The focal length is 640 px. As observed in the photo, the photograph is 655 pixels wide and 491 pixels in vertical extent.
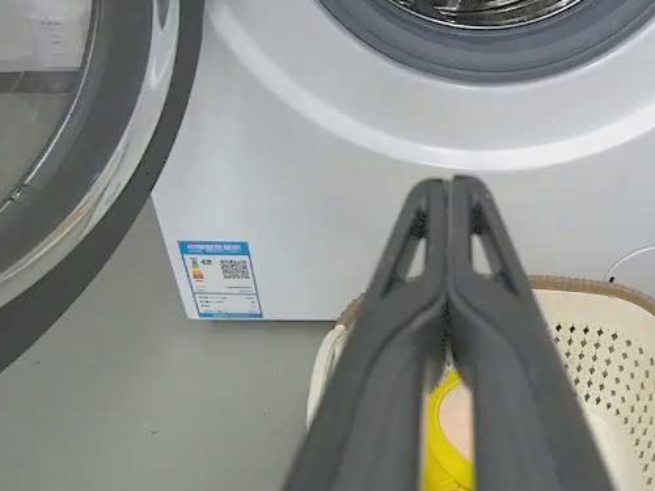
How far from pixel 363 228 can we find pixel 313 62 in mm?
168

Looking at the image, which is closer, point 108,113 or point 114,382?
point 108,113

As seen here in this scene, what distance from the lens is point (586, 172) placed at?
54.0 centimetres

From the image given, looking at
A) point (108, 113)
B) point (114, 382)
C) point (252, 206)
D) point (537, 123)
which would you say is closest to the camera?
point (108, 113)

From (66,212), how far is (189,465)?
0.373 meters

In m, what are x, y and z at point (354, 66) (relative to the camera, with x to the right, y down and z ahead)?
(0.020, -0.149, 0.529)

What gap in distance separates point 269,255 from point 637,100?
1.244 ft

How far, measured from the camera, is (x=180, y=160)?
1.967ft

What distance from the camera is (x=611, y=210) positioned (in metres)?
0.564

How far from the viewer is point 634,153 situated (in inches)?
20.43

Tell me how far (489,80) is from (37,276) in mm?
359

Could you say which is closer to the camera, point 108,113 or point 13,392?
point 108,113

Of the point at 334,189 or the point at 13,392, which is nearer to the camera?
the point at 334,189

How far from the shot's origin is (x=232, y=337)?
76.0cm

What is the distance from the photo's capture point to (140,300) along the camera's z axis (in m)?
0.822

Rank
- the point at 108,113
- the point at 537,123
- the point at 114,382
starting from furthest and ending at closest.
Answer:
the point at 114,382 → the point at 537,123 → the point at 108,113

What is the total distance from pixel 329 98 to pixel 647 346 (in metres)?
0.354

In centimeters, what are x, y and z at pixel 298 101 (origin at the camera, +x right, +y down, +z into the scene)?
(-2.6, -12.1, 54.7)

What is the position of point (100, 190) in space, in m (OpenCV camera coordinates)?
(-0.113, -0.029, 0.351)

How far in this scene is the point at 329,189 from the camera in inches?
23.40

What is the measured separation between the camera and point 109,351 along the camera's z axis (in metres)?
0.770

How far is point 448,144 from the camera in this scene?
22.06 inches

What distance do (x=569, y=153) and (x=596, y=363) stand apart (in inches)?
8.12
